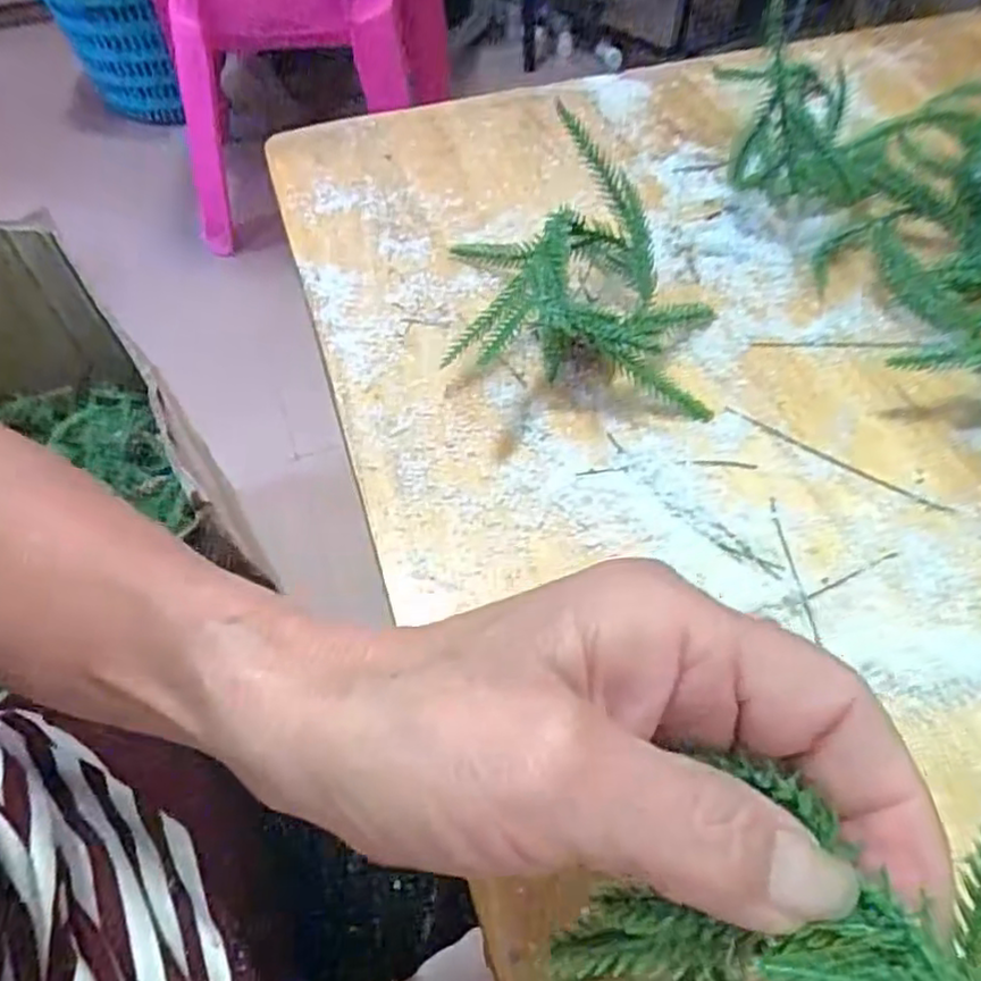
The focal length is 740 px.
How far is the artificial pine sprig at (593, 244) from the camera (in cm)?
32.4
